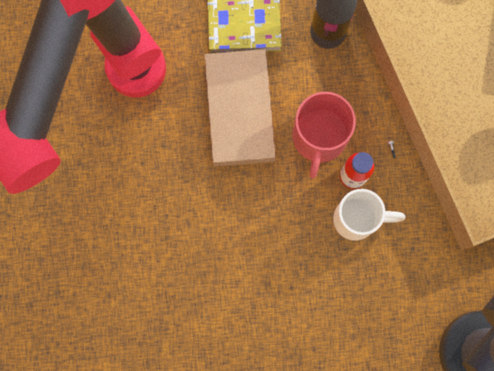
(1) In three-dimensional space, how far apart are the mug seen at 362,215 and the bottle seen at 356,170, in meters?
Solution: 0.13 m
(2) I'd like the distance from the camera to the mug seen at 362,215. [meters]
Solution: 1.35 m
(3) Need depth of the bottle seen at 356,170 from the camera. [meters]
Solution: 1.25 m
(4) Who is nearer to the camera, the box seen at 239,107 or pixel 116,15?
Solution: pixel 116,15
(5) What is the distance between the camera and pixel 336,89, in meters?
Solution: 1.39 m
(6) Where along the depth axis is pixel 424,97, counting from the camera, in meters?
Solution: 1.39 m
